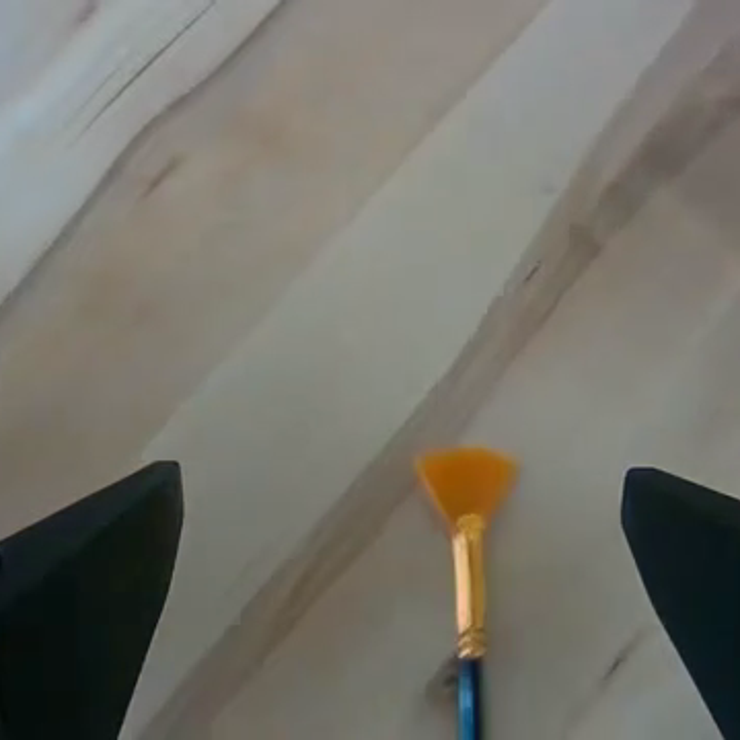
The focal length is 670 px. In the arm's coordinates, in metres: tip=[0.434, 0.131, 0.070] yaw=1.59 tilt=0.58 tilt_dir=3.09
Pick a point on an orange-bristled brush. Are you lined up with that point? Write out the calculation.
Orange-bristled brush: at (465, 539)
Where the gripper would land: (377, 505)
Gap right in the picture ≈ 0.021 m
Gap up in the picture ≈ -0.008 m
Picture right, in the arm's axes = (cos(yaw), sin(yaw)) = (cos(1.59), sin(1.59)) = (-0.019, 1.000)
Picture up, in the arm's axes = (-sin(yaw), cos(yaw)) = (-1.000, -0.019)
Move = gap right × picture right + gap up × picture up = 0.021 × (-0.019, 1.000) + (-0.008) × (-1.000, -0.019) = (0.008, 0.021) m
New position = tip + move = (0.434, 0.131) + (0.008, 0.021) = (0.442, 0.152) m
Length of the move = √(0.008² + 0.021²) = 0.022 m
Lined up (within 0.02 m)? 0.022 ≥ 0.02, so no
